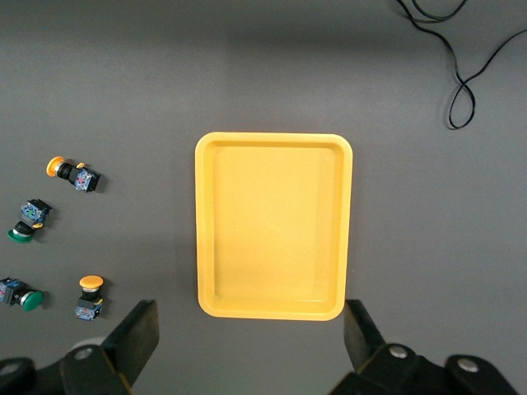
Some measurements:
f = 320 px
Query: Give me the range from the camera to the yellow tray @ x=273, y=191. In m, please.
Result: 0.573 meters
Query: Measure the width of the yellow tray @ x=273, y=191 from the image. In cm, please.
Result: 26.3 centimeters
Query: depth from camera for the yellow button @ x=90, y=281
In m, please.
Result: 0.601 meters
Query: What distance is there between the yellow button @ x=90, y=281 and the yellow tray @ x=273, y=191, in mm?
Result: 387 millimeters
